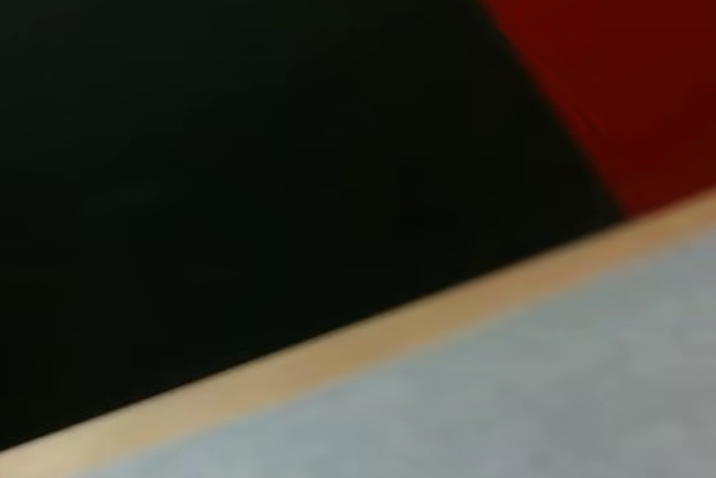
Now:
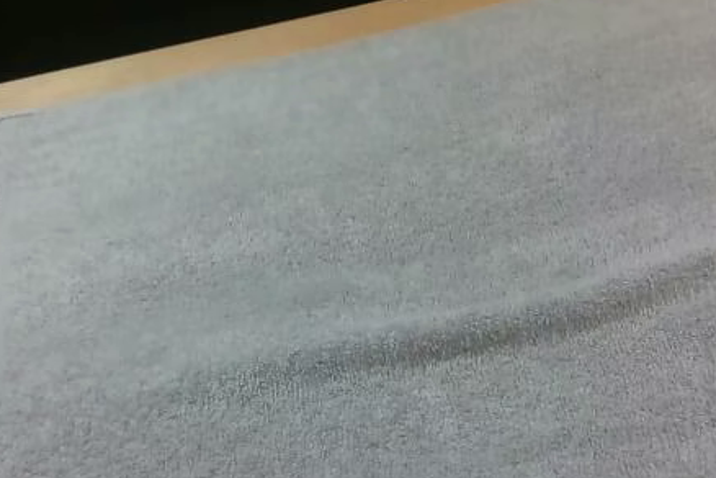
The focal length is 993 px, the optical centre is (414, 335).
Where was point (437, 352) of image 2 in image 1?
out of view
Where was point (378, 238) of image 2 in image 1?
out of view
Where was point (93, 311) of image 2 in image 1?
out of view
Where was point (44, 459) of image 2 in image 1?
out of view
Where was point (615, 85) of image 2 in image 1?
[586, 421]
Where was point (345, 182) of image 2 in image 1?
out of view
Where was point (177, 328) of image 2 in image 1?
out of view
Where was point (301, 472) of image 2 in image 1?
out of view
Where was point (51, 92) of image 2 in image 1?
[36, 470]
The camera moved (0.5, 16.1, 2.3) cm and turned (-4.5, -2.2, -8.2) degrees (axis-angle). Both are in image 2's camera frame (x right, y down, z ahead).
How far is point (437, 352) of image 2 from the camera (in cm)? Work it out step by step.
Same point in image 1: out of view, so can't triangulate
Depth ~ 44.1 cm
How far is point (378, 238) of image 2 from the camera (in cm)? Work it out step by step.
Same point in image 1: out of view, so can't triangulate
Depth ~ 50.1 cm
